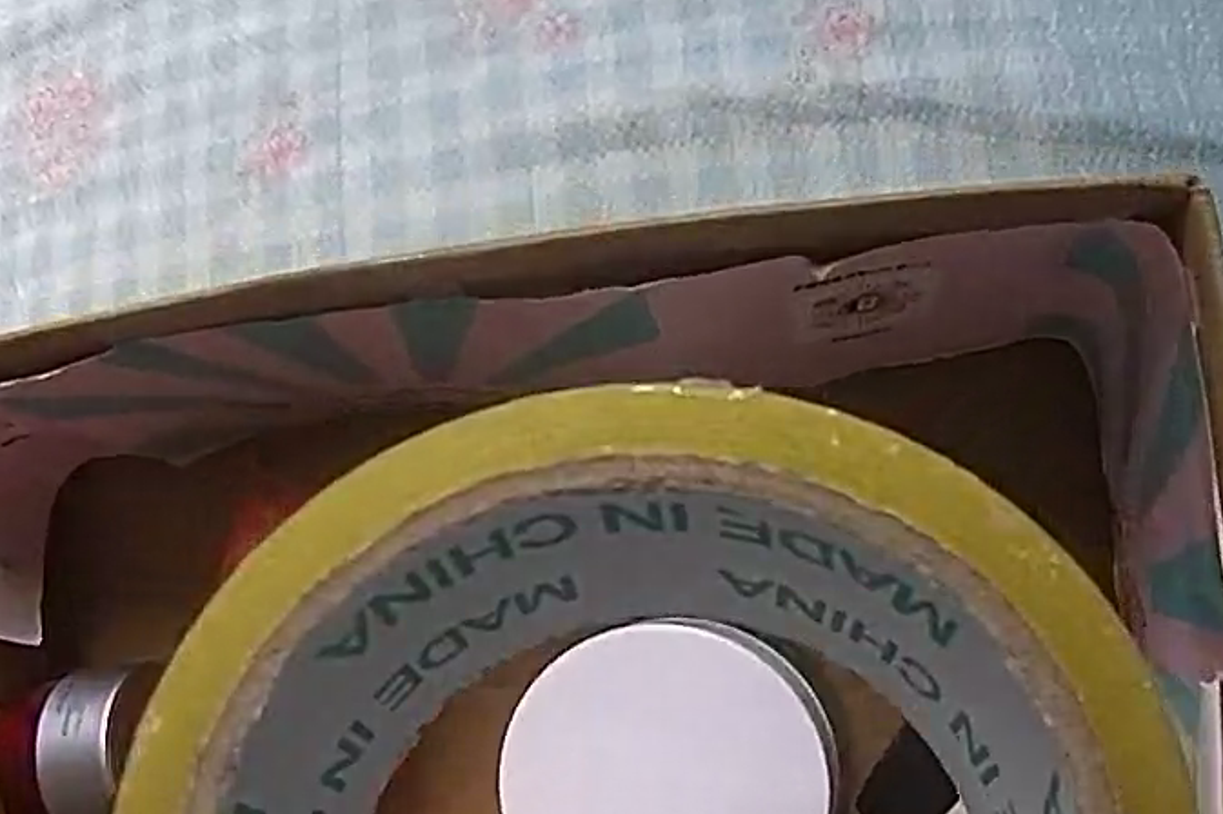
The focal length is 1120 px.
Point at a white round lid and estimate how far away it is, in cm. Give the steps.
Pixel: (664, 765)
Opposite edges: (498, 787), (833, 787)
Apparent size = 833 − 498 = 335 px
Physical size ≈ 6.8 cm
Depth = focal length × physical size ÷ apparent size = 1120 × 6.8 ÷ 335 = 22.7 cm
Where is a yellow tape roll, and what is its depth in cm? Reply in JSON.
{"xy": [513, 527], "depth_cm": 10.0}
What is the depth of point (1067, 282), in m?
0.204
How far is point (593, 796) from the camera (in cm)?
21.8
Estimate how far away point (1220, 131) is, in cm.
24.6
